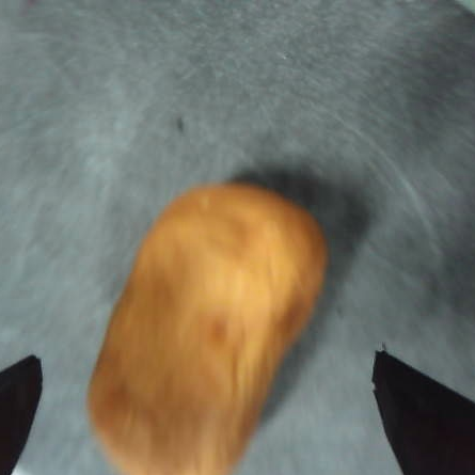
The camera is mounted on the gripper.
Input: How far do the arm's fingertips sit from the blurry potato at (209,335)? (Unit: millimetres) No need to be exact.
Output: Approximately 15 millimeters.
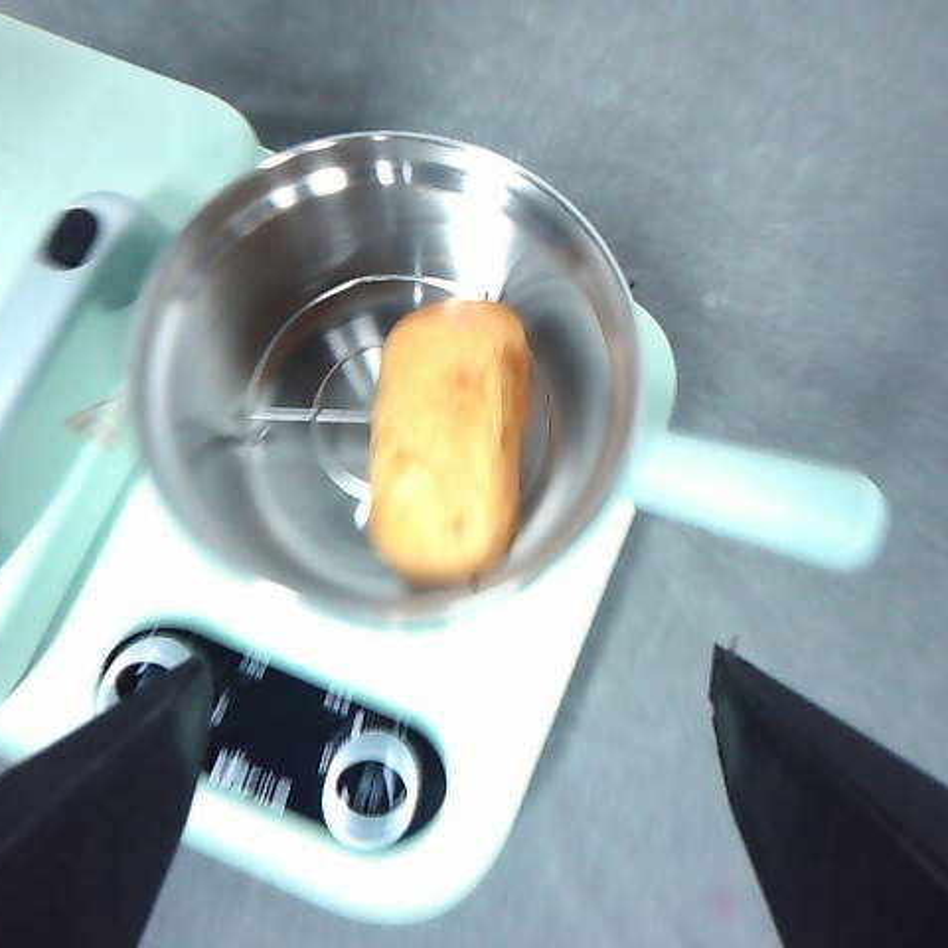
Input: How far do the arm's fingertips sit from the orange-brown potato at (449,441)? (Unit: millimetres) No need to be exact.
Output: Approximately 147 millimeters.
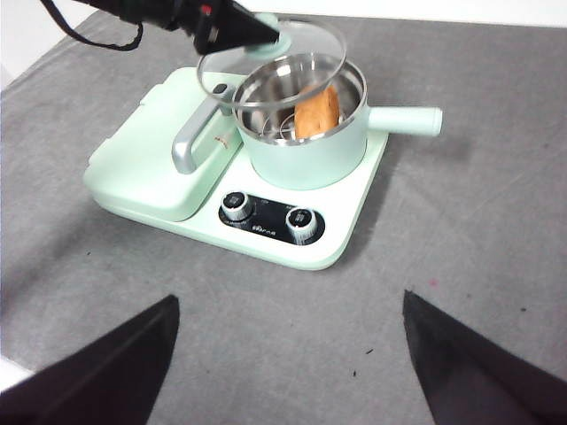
Input: How far do the arm's fingertips sit from the oblong orange-brown potato? (Unit: millimetres) No need to be exact.
Output: Approximately 360 millimeters.
